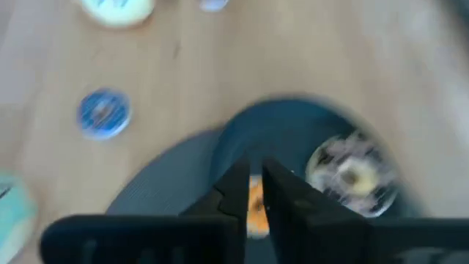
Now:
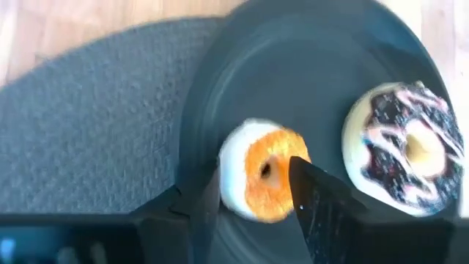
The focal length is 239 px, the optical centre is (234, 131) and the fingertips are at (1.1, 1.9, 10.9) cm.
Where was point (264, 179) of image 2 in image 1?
[258, 210]
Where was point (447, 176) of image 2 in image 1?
[380, 188]
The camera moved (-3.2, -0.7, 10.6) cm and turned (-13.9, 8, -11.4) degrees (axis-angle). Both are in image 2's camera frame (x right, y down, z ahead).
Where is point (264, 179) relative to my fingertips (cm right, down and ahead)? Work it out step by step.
In image 1: (258, 210)
Lens distortion: small
Without the rotation = (258, 210) rotated by (13.9, -8, 11.4) degrees = (215, 149)
Shift in x = 215 - 264 = -49 px
Pixels from centre = 215 - 234 = -19 px
Depth = (focal length · move right - pixels from centre · move ahead) / shift = (239 · (-3.2) - (-19) · 10.6) / (-49) = (-764.8 - (-201.4)) / (-49) = -563.4 / (-49) = 11.5 cm
Right of the camera = (x - centre x) · depth / focal length = (264 - 234) · 11.5 / 239 = 1.4 cm
Down from the camera = (y - centre y) · depth / focal length = (179 - 131) · 11.5 / 239 = 2.3 cm
Offset = (right, down, depth) - fingertips = (1.4, 2.3, 11.5) - (1.1, 1.9, 10.9) = (0.3, 0.4, 0.6) cm
If I closed now, would that point be between the fingertips? yes
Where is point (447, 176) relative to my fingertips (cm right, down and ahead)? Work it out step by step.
In image 1: (380, 188)
Lens distortion: small
Without the rotation = (380, 188) rotated by (13.9, -8, 11.4) degrees = (326, 149)
Shift in x = 326 - 447 = -121 px
Pixels from centre = 326 - 234 = 92 px
Depth = (focal length · move right - pixels from centre · move ahead) / shift = (239 · (-3.2) - 92 · 10.6) / (-121) = (-764.8 - 975.2) / (-121) = -1740 / (-121) = 14.4 cm
Right of the camera ≈ 13.0 cm
Down from the camera ≈ 2.8 cm
Offset = (right, down, depth) - fingertips = (13.0, 2.8, 14.4) - (1.1, 1.9, 10.9) = (11.9, 0.9, 3.5) cm
If I closed now, would that point be between the fingertips? no
